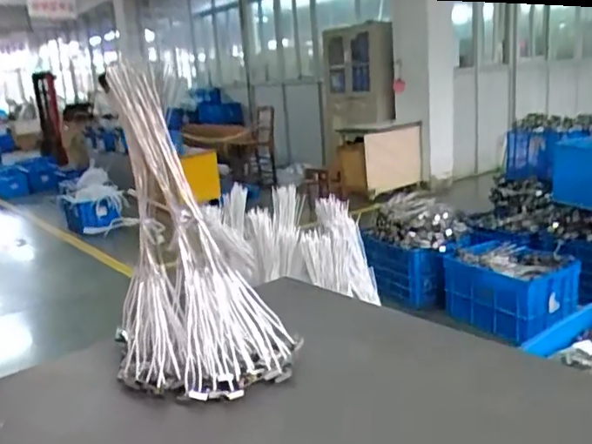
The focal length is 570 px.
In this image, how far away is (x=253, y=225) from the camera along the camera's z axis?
7.255 ft

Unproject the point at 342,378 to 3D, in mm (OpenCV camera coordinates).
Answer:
(87, 293, 1065)

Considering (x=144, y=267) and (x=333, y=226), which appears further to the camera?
(x=333, y=226)

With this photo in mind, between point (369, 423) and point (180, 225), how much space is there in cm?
49.6

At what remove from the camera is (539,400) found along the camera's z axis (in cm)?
85.5

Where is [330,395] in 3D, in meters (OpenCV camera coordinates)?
(0.064, 0.325, 1.064)

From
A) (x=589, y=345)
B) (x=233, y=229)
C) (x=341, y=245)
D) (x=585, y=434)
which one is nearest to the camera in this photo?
(x=585, y=434)

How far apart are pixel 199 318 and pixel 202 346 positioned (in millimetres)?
61

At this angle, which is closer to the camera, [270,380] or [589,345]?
[270,380]

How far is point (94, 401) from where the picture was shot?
3.633ft

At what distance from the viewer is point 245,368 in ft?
3.643

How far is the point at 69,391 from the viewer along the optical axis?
113.1 cm

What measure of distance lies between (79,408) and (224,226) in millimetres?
1329

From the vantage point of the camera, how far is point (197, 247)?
42.93 inches

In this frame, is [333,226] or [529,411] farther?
[333,226]

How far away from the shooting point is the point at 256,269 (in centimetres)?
231.5

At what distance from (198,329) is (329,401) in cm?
29.2

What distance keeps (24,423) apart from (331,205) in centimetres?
149.3

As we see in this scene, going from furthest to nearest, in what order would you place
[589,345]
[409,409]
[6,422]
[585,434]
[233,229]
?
[233,229]
[589,345]
[6,422]
[409,409]
[585,434]

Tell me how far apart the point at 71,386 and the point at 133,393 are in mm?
149

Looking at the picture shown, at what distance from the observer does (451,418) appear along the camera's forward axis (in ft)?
2.979

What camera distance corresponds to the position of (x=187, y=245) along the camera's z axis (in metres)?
1.076

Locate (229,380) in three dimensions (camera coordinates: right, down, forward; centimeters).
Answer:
(-12.5, 29.9, 107.1)
